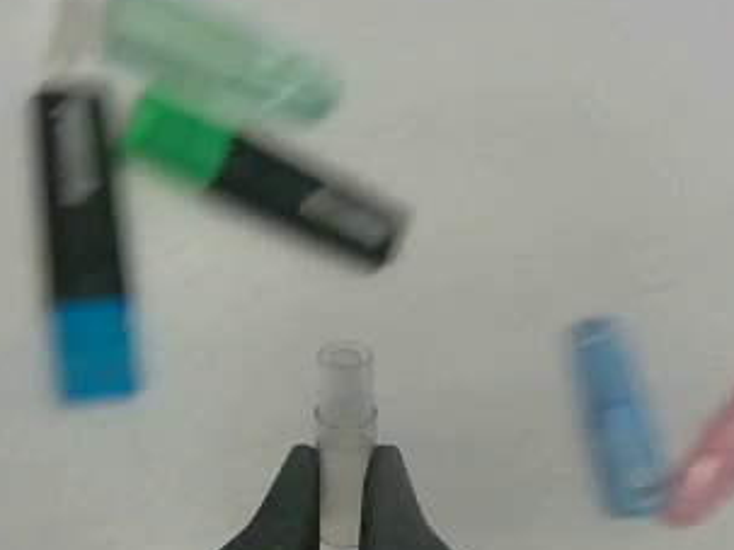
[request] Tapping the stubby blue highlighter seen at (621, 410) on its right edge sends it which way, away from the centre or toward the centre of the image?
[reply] toward the centre
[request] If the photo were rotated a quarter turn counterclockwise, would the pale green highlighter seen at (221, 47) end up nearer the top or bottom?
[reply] bottom
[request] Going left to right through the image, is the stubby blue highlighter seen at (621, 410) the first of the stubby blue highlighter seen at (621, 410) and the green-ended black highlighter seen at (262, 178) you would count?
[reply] no
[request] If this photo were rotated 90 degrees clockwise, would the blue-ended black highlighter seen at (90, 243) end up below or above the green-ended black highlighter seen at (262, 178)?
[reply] above
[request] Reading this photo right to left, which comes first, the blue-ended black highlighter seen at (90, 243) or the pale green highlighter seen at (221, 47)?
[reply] the pale green highlighter
